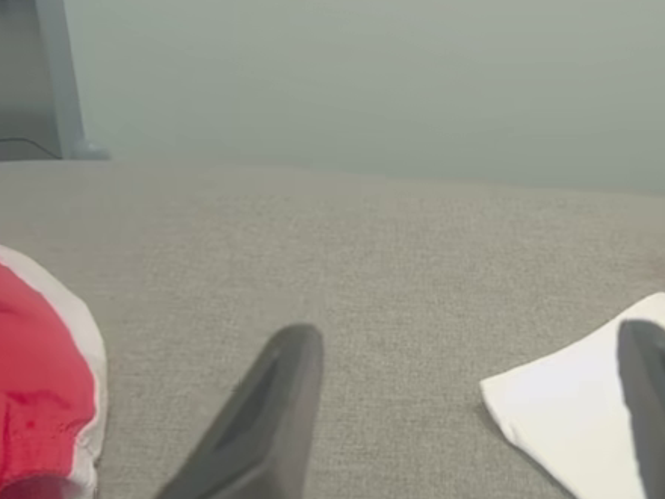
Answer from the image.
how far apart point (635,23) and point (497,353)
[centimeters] I'd say 53 centimeters.
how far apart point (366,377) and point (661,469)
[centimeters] I'd say 23 centimeters.
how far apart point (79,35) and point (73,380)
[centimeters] I'd say 61 centimeters.
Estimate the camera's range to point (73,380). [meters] Looks like 0.28 meters.
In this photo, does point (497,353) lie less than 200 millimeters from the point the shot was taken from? Nope.
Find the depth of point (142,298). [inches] Around 14 inches.
